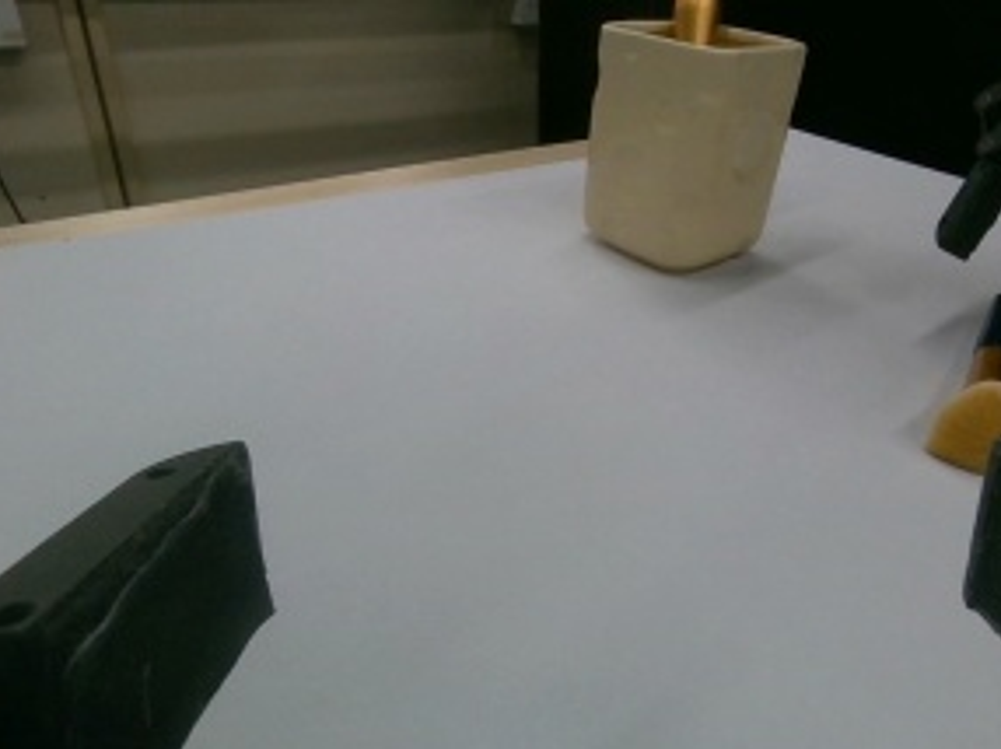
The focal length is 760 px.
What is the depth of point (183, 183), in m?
1.45
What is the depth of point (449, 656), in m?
0.19
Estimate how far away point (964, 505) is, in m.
0.25
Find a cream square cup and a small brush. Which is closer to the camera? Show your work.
Cream square cup: pixel (691, 113), depth ≈ 34.7 cm
Small brush: pixel (985, 414), depth ≈ 26.6 cm
Comparison: 26.6 < 34.7
Closer to the camera: small brush
